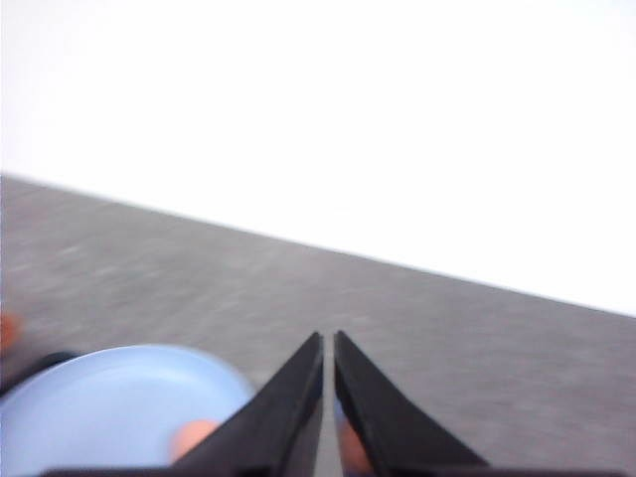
Measure how far the point at [574, 192] and the point at [193, 392] are from each other. Give it in cm. Round it. Format: JSON
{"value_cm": 57}
How far apart are the point at [469, 437] and the point at [474, 17] in real space, point to point in cm? Round it. Format: JSON
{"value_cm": 51}
From where the camera stands, is the point at [469, 437] or the point at [574, 192] closer? Format: JSON
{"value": "point at [469, 437]"}
Distance, the point at [619, 268] to the point at [542, 179] in cm? Round it. Format: JSON
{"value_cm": 18}
Determine whether the point at [386, 44] is positioned at a distance of less than 30cm from the camera. Format: JSON
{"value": false}
Is it more than 40cm from the camera to the point at [474, 17]? Format: JSON
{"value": true}
Does the point at [193, 392] or the point at [619, 268] sit farther from the camera? Format: JSON
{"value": "point at [619, 268]"}
Depth to the point at [542, 179], please. Give it in cm. Round it. Format: JSON
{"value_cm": 65}
